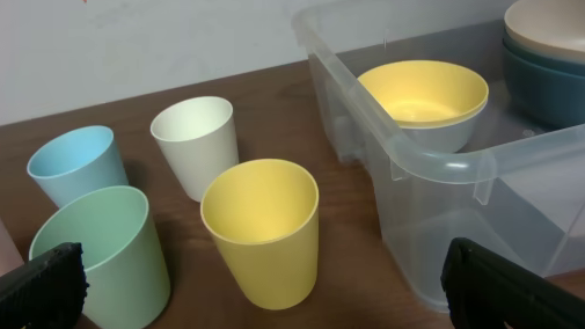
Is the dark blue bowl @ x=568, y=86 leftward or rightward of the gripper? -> right
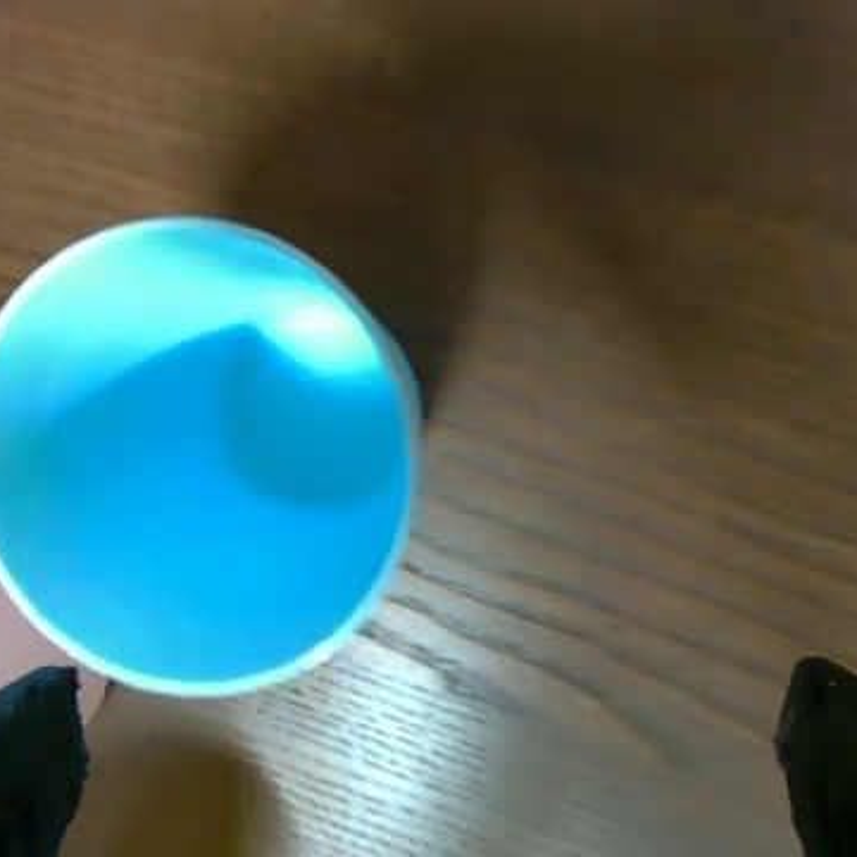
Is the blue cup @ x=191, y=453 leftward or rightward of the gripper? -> left
